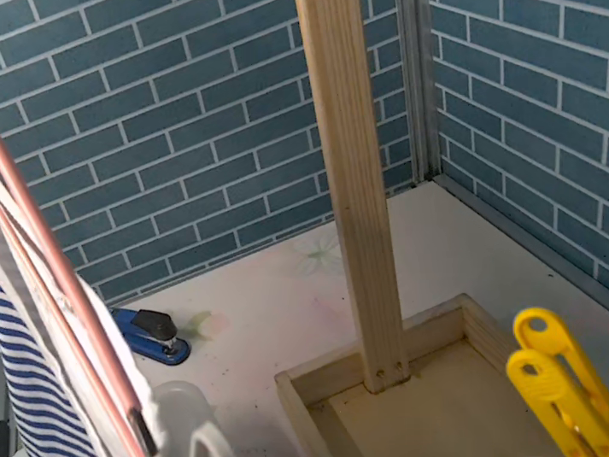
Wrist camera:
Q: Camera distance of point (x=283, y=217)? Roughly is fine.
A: 101 cm
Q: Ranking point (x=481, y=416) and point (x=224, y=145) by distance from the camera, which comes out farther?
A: point (x=224, y=145)
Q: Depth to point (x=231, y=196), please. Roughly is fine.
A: 95 cm
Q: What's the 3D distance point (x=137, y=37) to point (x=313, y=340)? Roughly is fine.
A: 45 cm
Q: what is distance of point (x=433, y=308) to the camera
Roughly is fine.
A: 73 cm
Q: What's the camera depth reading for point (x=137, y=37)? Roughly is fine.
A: 76 cm
